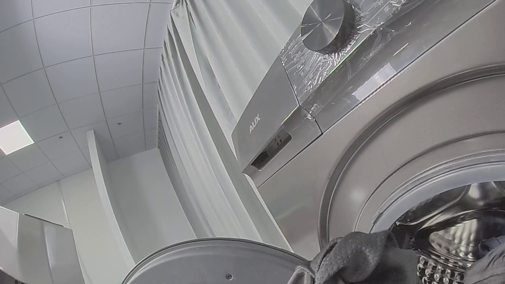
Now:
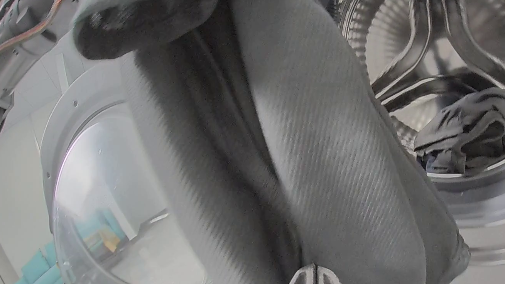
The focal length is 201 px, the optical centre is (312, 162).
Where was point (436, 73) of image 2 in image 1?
[477, 201]
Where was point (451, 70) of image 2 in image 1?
[491, 198]
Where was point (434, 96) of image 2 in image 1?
[476, 219]
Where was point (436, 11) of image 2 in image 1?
hidden
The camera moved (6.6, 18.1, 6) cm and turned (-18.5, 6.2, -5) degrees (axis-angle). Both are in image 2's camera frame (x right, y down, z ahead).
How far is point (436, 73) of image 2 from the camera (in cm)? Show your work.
In image 1: (477, 201)
Lens distortion: too large to triangulate
Depth ≈ 36.5 cm
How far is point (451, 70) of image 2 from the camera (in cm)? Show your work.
In image 1: (491, 198)
Lens distortion: too large to triangulate
Depth ≈ 34.0 cm
